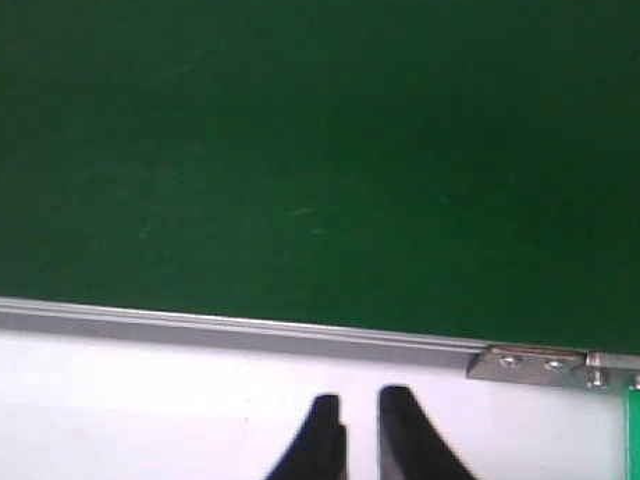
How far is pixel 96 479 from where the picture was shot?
29.6 centimetres

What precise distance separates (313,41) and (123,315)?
129 mm

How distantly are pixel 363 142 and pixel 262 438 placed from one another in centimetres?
13.5

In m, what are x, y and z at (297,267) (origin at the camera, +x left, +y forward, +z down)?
(0.008, 0.248, 0.010)

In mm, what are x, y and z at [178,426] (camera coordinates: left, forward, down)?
(61, 301, 81)

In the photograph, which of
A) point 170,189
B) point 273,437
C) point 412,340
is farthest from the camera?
point 273,437

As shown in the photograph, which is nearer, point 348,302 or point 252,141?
point 348,302

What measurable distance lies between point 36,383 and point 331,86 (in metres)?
0.183

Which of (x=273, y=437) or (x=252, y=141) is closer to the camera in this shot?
(x=252, y=141)

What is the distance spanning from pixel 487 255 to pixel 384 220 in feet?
0.130

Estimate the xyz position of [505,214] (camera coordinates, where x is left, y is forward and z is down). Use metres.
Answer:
(-0.069, 0.251, -0.009)

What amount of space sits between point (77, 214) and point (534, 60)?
0.606 feet

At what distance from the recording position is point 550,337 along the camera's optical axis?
0.236 metres

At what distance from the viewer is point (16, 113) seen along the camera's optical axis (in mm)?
273

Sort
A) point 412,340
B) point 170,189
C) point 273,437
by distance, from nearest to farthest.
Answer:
1. point 412,340
2. point 170,189
3. point 273,437

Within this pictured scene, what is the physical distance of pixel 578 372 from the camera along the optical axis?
0.246m

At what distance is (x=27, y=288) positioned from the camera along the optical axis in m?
0.251

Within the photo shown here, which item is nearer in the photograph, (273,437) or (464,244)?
(464,244)

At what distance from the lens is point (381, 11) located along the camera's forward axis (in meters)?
0.279

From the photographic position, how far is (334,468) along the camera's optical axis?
0.087 m

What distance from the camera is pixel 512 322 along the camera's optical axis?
0.781ft

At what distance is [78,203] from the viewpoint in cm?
26.0

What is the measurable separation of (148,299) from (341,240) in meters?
0.072
